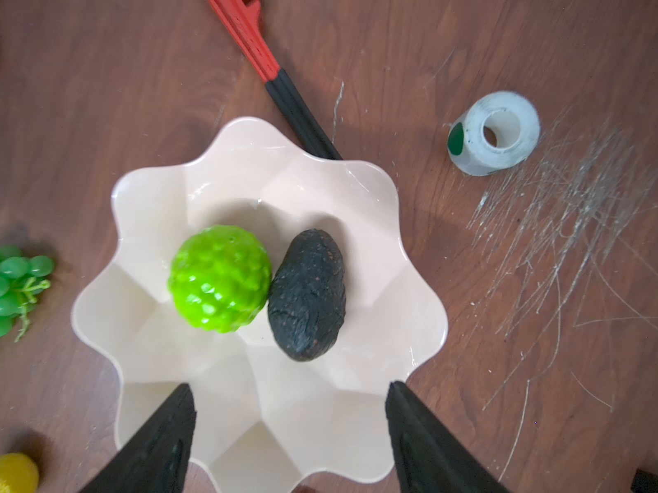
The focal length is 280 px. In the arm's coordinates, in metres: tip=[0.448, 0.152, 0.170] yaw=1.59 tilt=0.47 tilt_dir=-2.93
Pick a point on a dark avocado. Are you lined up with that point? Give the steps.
Dark avocado: pixel (307, 286)
Going straight down, the gripper lands at: (302, 318)
Gap right in the image ≈ 0.003 m
Gap up in the image ≈ 0.019 m
Image right, in the arm's axes = (cos(yaw), sin(yaw)) = (cos(1.59), sin(1.59)) = (-0.019, 1.000)
Image up, in the arm's axes = (-sin(yaw), cos(yaw)) = (-1.000, -0.019)
Move = gap right × image right + gap up × image up = 0.003 × (-0.019, 1.000) + 0.019 × (-1.000, -0.019) = (-0.019, 0.003) m
Goal = tip + move = (0.448, 0.152) + (-0.019, 0.003) = (0.429, 0.155) m
Length of the move = √((-0.019)² + 0.003²) = 0.019 m
Lined up (within 0.02 m)? 0.019 < 0.02, so yes
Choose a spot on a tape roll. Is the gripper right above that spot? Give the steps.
Tape roll: pixel (502, 111)
Going straight down, the gripper lands at: (302, 318)
Gap right in the image ≈ 0.151 m
Gap up in the image ≈ 0.140 m
Image right, in the arm's axes = (cos(yaw), sin(yaw)) = (cos(1.59), sin(1.59)) = (-0.019, 1.000)
Image up, in the arm's axes = (-sin(yaw), cos(yaw)) = (-1.000, -0.019)
Move = gap right × image right + gap up × image up = 0.151 × (-0.019, 1.000) + 0.140 × (-1.000, -0.019) = (-0.143, 0.148) m
Goal = tip + move = (0.448, 0.152) + (-0.143, 0.148) = (0.305, 0.300) m
Length of the move = √((-0.143)² + 0.148²) = 0.206 m
Lined up (within 0.02 m)? 0.206 ≥ 0.02, so no
